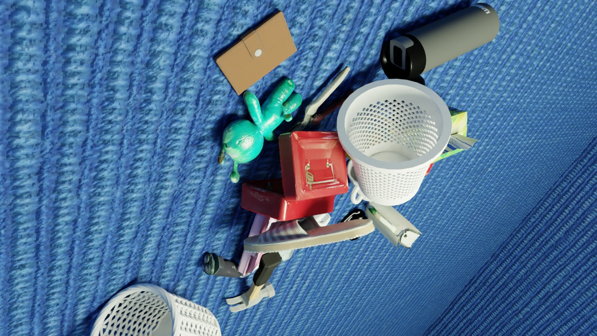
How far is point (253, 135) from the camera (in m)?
0.68
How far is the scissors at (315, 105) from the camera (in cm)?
80.0
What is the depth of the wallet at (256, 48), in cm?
64.9
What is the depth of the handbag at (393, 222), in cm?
118.5
